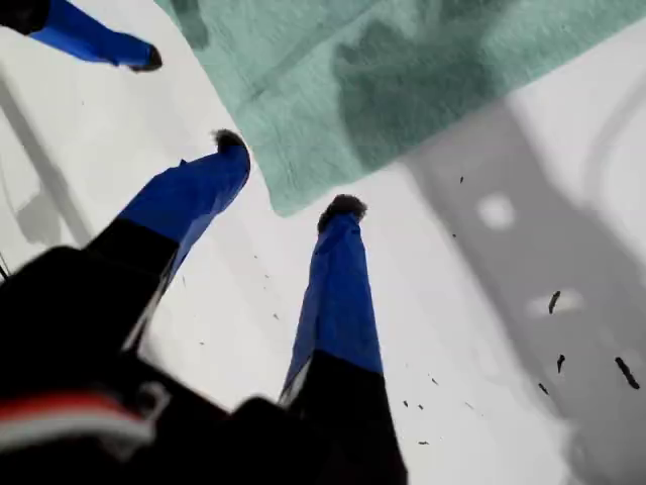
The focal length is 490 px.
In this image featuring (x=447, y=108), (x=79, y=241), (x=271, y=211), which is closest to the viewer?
(x=447, y=108)

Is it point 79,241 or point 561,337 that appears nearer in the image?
point 561,337

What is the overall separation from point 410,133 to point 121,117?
204 millimetres

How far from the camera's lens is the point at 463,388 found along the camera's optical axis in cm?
27.1

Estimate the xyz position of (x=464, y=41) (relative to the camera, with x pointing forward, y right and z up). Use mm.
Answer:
(199, 58, 80)

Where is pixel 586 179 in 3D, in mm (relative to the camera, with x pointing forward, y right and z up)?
(197, 105, 25)

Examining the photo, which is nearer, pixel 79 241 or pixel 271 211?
pixel 271 211

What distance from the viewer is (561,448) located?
0.253 metres

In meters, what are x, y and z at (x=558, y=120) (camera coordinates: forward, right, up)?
(0.194, 0.093, 0.047)

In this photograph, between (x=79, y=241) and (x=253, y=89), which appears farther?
(x=79, y=241)

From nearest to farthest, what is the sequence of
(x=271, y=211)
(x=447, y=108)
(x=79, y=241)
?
1. (x=447, y=108)
2. (x=271, y=211)
3. (x=79, y=241)

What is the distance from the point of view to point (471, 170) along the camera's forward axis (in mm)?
220

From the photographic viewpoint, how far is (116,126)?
0.338m

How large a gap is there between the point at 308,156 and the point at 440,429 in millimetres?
175

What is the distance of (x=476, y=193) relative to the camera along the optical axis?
22.3 centimetres

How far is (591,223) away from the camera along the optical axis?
203 mm

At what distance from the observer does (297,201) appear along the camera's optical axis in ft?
0.922

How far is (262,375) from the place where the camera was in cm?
36.0

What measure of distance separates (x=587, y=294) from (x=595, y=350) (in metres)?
0.028

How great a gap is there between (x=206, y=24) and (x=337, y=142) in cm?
9.6

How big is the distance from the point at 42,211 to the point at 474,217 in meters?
0.371

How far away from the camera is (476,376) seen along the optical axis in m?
0.263

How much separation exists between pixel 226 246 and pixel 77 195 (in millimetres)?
151
